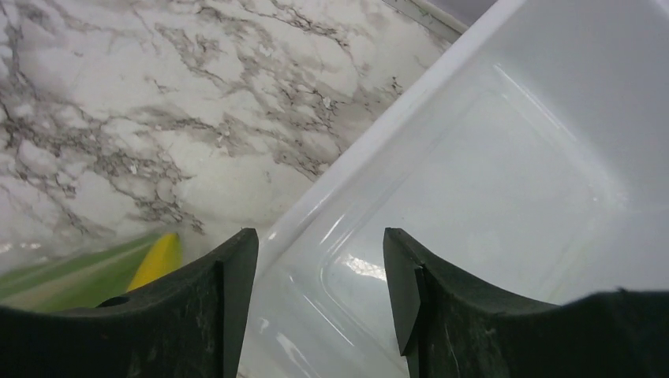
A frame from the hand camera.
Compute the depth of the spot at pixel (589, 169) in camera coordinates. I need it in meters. ~0.414 meters
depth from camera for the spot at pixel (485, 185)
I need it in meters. ~0.389 meters
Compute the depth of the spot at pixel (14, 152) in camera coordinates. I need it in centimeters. ~31.2 centimeters
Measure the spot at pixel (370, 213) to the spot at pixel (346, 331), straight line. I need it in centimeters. ~12.3 centimeters
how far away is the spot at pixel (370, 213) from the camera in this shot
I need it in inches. ~14.3 inches
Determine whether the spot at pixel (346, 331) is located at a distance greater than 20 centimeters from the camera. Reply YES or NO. YES
